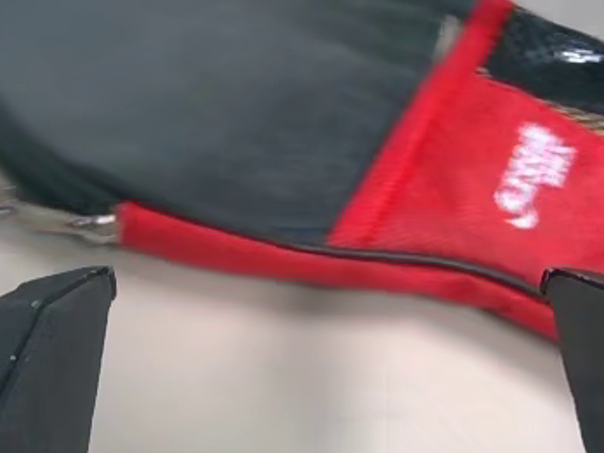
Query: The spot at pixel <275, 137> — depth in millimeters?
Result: 189 mm or so.
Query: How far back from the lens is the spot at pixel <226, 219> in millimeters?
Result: Looks like 167 mm.
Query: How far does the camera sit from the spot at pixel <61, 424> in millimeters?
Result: Depth: 77 mm.
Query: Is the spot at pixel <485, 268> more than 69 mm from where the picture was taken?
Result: yes
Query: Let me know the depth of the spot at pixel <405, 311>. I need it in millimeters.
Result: About 188 mm.
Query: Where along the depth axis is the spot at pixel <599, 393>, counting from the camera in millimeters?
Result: Around 89 mm.
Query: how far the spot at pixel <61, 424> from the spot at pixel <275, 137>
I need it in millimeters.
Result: It comes to 123 mm.
